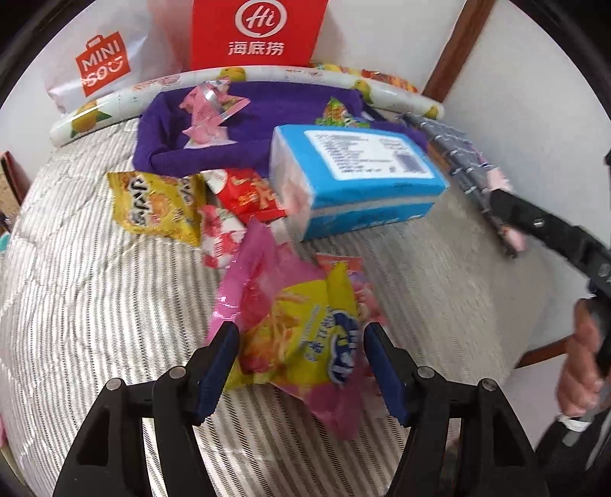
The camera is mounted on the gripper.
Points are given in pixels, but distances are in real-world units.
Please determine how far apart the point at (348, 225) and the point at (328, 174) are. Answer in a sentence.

The distance is about 55 millimeters.

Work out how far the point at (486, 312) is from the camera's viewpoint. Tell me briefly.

Somewhere near 201 millimeters.

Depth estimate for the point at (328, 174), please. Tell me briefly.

152 millimeters.

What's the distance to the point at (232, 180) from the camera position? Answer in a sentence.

That's 169 millimeters.

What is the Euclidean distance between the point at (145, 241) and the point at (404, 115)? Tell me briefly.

About 486 millimeters apart.

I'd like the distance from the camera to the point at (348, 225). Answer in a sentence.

Its depth is about 194 millimeters.

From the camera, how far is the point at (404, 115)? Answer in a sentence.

The camera is 369 millimeters from the point at (404, 115).

